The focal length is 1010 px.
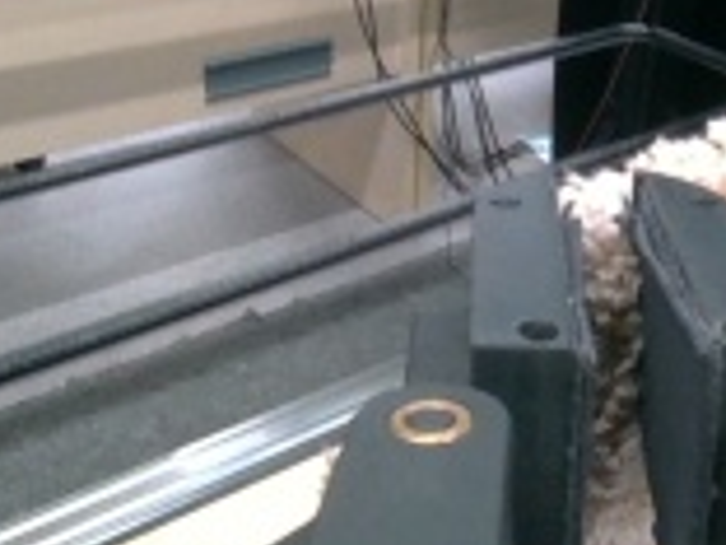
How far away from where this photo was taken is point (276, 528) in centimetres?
48.7

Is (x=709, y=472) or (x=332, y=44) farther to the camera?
(x=332, y=44)

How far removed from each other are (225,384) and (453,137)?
2.064 ft

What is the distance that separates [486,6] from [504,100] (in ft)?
1.102

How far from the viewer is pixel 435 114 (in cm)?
171.9

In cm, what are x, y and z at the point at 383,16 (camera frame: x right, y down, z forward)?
(3.5, -39.5, 153.9)

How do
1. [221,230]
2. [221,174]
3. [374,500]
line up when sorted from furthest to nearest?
[221,174]
[221,230]
[374,500]

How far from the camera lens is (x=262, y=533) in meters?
0.482

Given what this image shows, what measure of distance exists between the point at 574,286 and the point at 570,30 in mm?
1428

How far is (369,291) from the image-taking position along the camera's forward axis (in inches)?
65.52

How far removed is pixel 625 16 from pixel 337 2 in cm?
42.6

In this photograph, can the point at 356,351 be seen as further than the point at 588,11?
Yes

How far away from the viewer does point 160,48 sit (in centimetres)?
138.8

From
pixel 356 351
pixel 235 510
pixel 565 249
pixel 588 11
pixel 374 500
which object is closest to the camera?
pixel 374 500

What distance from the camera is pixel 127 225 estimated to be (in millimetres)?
1821

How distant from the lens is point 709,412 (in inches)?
2.96

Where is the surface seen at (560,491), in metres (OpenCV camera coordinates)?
(0.016, 0.017, 0.080)

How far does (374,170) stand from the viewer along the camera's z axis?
71.59 inches

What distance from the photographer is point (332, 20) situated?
59.26 inches

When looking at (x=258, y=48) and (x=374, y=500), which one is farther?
(x=258, y=48)

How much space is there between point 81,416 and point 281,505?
989 millimetres

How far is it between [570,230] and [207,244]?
170.4 centimetres

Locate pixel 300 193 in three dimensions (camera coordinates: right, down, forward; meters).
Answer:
(-0.113, -0.152, 1.925)
